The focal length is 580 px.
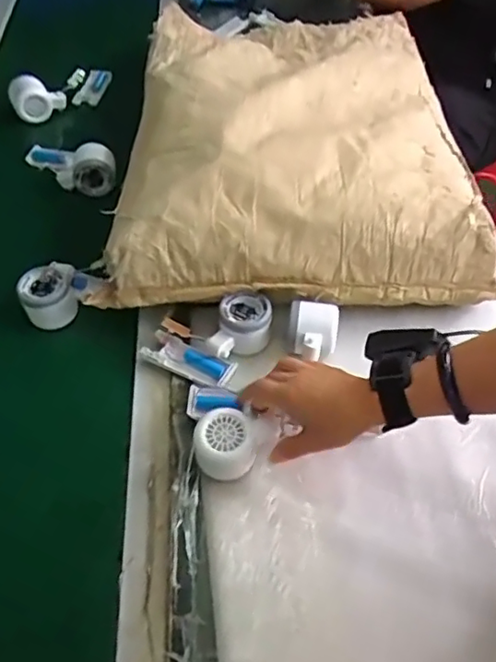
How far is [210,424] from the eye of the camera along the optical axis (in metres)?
0.537

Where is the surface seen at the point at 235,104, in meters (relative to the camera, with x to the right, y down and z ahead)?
(-0.015, -0.277, 0.725)

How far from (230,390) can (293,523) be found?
153 millimetres

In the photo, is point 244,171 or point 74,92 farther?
point 74,92

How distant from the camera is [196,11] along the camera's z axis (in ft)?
4.018

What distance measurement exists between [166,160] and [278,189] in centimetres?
14.2

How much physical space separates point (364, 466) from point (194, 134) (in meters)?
0.427

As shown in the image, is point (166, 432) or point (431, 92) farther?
point (431, 92)

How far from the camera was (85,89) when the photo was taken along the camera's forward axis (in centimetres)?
101.7

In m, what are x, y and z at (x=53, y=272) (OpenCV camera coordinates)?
(-0.225, -0.067, 0.682)

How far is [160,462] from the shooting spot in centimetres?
57.4

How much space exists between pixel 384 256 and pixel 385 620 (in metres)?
0.369

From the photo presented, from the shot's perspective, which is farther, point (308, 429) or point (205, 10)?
point (205, 10)

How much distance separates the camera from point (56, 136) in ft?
3.345

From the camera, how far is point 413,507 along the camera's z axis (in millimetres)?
543

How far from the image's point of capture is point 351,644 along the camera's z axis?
1.532 ft

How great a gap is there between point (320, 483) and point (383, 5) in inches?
38.57

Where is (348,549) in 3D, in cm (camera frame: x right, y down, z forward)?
(9.4, 20.4, 52.3)

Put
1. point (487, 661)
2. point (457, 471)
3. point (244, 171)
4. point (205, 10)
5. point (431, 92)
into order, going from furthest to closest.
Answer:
point (205, 10)
point (431, 92)
point (244, 171)
point (457, 471)
point (487, 661)

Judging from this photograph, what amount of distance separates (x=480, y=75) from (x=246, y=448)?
3.901 feet

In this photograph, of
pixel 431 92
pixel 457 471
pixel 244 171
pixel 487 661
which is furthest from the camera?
pixel 431 92

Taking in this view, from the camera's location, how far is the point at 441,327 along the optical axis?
2.262ft

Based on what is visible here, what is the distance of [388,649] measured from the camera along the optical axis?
0.464m
